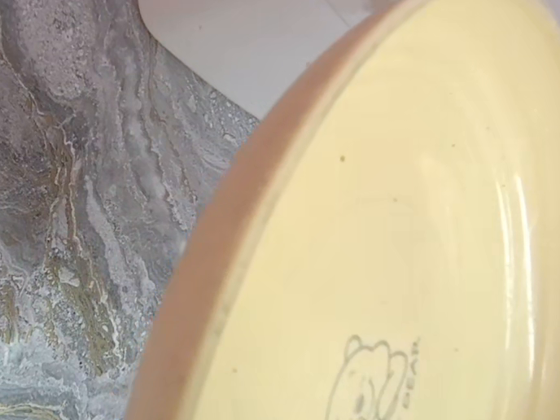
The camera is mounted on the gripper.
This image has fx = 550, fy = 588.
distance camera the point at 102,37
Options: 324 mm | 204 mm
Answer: 324 mm
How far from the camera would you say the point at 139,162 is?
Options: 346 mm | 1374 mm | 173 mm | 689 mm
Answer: 346 mm
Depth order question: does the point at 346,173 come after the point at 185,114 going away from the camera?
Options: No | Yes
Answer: No
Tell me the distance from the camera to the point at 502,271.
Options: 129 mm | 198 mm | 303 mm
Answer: 198 mm
